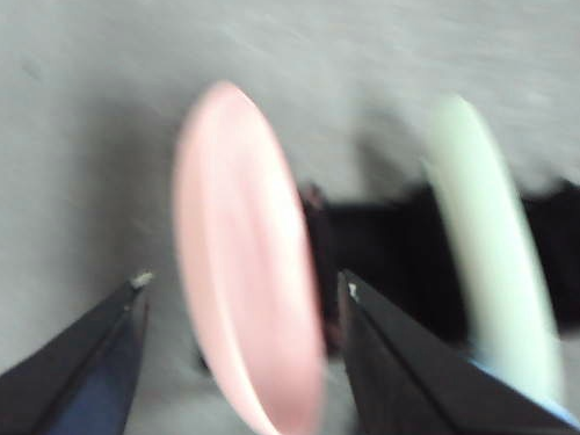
What is the projected distance from the fingertips to the green plate at [485, 233] along the approach direction in centimeters? A rough figure will do. -> 13 cm
How far left or right of the fingertips is the green plate at [485, 233] in centimeters? A rough figure will do. -> 12 cm to the right
